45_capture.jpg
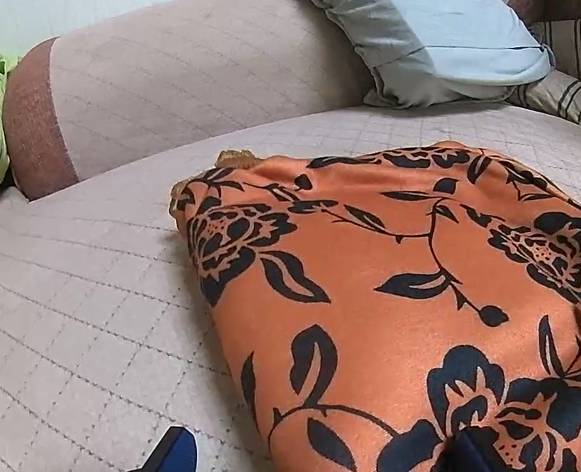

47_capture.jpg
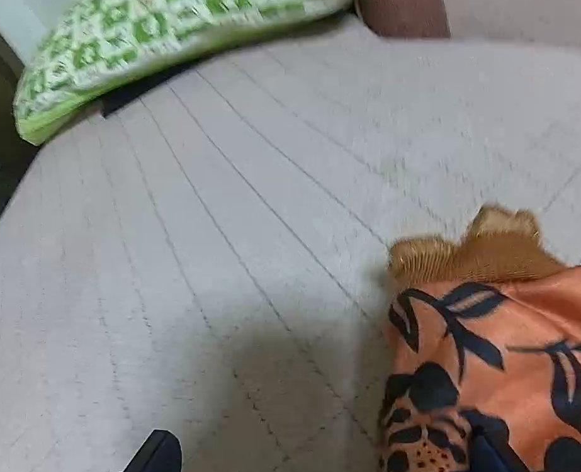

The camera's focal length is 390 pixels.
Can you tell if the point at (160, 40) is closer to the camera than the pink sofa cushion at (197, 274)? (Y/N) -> N
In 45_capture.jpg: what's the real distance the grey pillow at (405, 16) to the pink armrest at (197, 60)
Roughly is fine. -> 272 mm
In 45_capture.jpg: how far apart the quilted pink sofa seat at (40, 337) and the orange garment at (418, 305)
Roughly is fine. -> 234 mm
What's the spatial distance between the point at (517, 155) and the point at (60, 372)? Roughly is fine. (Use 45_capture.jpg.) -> 464 mm
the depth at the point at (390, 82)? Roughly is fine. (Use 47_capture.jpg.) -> 316 mm
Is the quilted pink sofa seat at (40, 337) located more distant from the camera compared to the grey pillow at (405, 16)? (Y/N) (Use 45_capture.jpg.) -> N
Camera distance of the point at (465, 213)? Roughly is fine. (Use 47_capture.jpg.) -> 196 mm
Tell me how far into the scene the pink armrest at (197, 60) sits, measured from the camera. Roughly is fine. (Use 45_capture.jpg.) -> 484 mm
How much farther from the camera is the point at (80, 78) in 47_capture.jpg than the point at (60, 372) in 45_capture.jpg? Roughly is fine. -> 235 mm
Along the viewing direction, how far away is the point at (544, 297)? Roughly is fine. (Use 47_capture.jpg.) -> 110 mm
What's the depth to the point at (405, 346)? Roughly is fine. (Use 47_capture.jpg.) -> 120 mm
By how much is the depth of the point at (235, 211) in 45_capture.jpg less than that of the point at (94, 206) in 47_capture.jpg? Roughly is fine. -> 135 mm
